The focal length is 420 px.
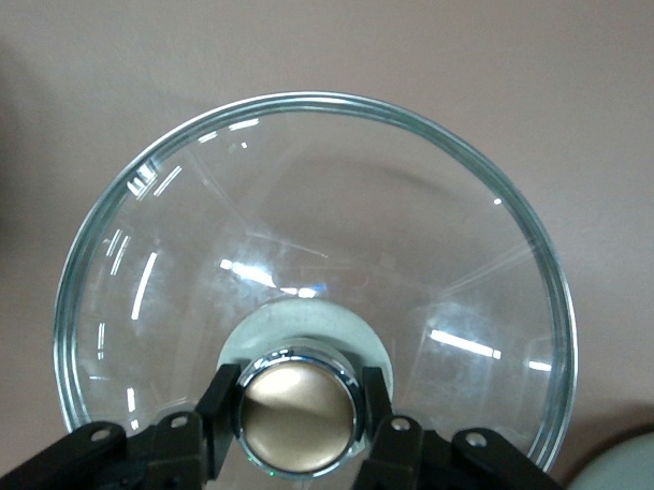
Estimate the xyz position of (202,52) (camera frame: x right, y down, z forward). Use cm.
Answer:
(-10.0, -15.5, 33.2)

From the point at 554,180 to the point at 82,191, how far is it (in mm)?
408

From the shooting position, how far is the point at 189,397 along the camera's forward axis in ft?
1.122

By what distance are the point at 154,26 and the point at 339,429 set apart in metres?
0.335

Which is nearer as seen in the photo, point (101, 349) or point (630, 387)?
point (101, 349)

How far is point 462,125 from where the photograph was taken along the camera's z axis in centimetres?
35.6

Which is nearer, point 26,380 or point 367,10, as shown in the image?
point 367,10

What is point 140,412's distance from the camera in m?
0.293

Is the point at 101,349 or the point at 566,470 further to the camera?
the point at 566,470

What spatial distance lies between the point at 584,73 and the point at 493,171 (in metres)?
0.251

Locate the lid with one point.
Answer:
[194, 252]

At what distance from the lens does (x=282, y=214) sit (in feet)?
1.148

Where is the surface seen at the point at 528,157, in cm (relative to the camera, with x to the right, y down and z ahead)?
(17.7, -7.7, 36.4)

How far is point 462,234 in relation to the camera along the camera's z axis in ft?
1.214

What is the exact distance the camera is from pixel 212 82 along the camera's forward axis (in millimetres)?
337

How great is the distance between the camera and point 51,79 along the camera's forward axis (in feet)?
1.078

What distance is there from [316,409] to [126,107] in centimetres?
30.7

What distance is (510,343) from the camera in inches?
14.63
